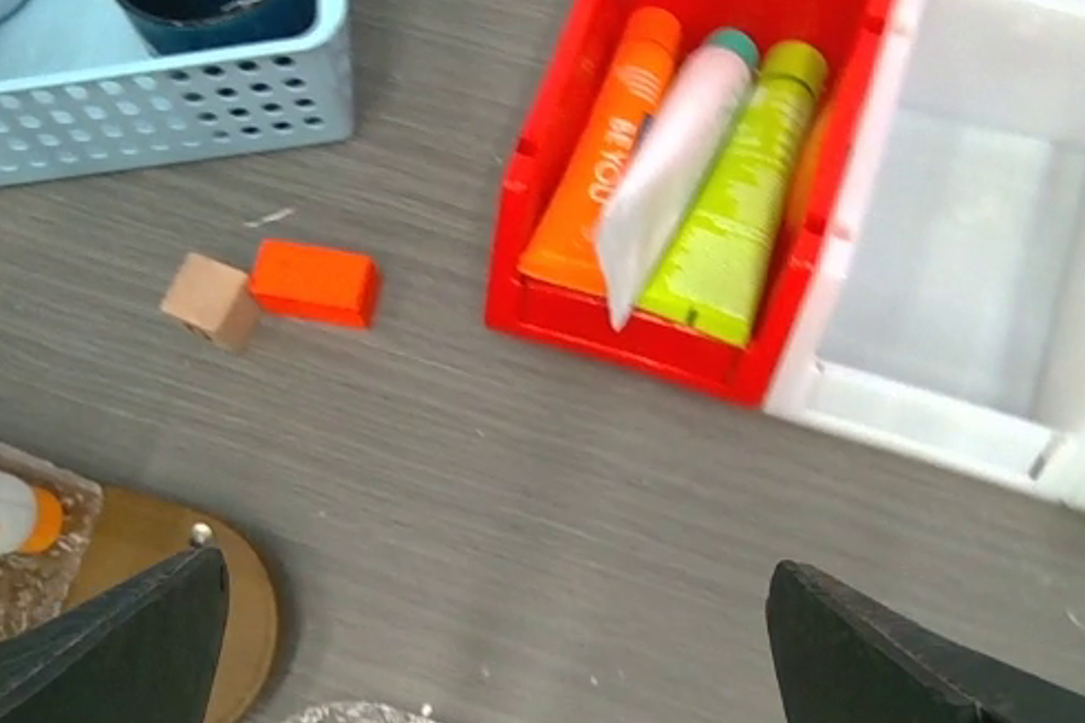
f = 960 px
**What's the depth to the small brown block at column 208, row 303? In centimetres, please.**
41.4 centimetres

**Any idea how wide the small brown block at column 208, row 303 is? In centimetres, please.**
3.7 centimetres

